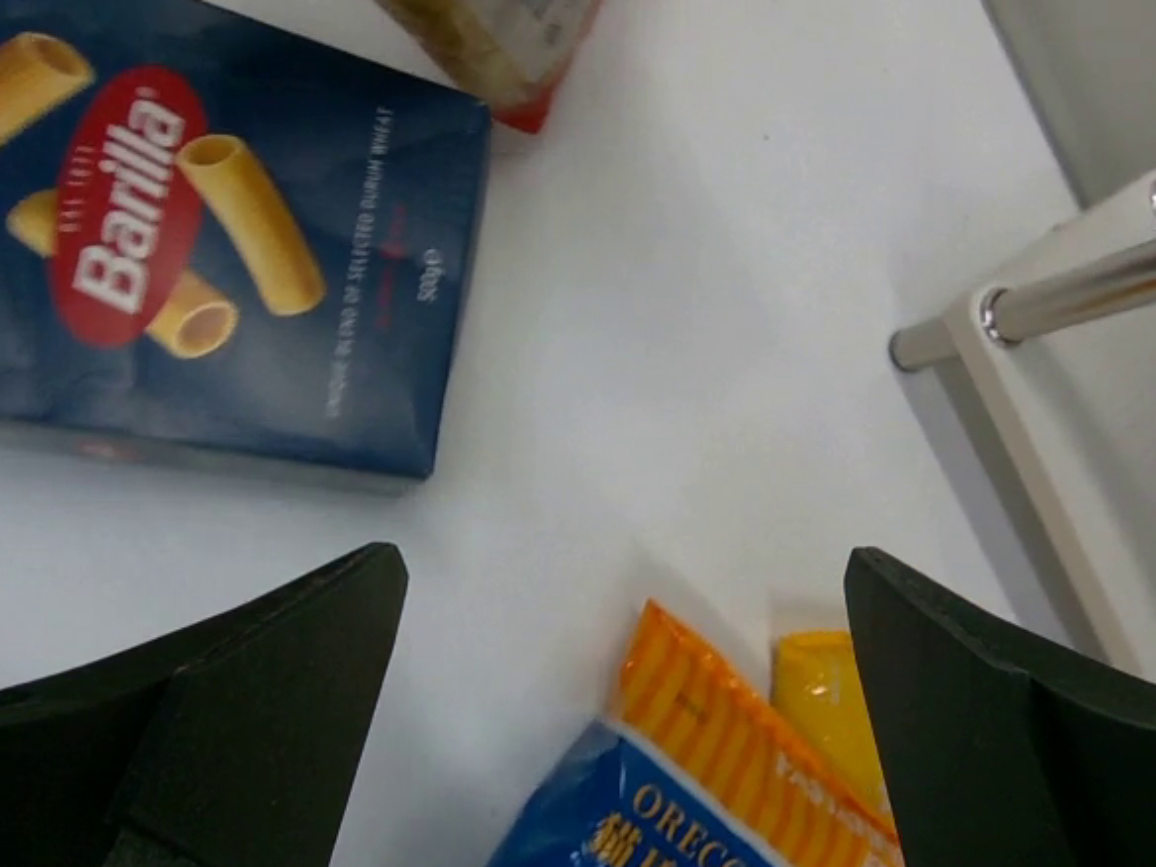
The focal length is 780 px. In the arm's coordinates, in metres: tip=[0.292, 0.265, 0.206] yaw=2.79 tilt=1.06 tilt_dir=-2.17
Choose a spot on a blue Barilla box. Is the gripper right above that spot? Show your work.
Blue Barilla box: at (198, 232)
Where the gripper would land: (458, 565)
Offset right in the picture ≈ -0.094 m
Offset up in the picture ≈ 0.099 m
Picture right, in the arm's axes = (cos(yaw), sin(yaw)) = (cos(2.79), sin(2.79)) = (-0.939, 0.344)
Picture up, in the arm's axes = (-sin(yaw), cos(yaw)) = (-0.344, -0.939)
Move = offset right × picture right + offset up × picture up = -0.094 × (-0.939, 0.344) + 0.099 × (-0.344, -0.939) = (0.054, -0.125) m
Goal = tip + move = (0.292, 0.265) + (0.054, -0.125) = (0.346, 0.140) m
Length of the move = √(0.054² + (-0.125)²) = 0.136 m
Lined up (within 0.02 m)? 0.136 ≥ 0.02, so no
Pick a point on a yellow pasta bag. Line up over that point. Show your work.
Yellow pasta bag: at (834, 717)
Where the gripper would land: (458, 565)
Offset right in the picture ≈ 0.174 m
Offset up in the picture ≈ -0.070 m
Picture right, in the arm's axes = (cos(yaw), sin(yaw)) = (cos(2.79), sin(2.79)) = (-0.939, 0.344)
Picture up, in the arm's axes = (-sin(yaw), cos(yaw)) = (-0.344, -0.939)
Move = offset right × picture right + offset up × picture up = 0.174 × (-0.939, 0.344) + (-0.070) × (-0.344, -0.939) = (-0.139, 0.126) m
Goal = tip + move = (0.292, 0.265) + (-0.139, 0.126) = (0.153, 0.391) m
Length of the move = √((-0.139)² + 0.126²) = 0.188 m
Lined up before moving (within 0.02 m)? 0.188 ≥ 0.02, so no
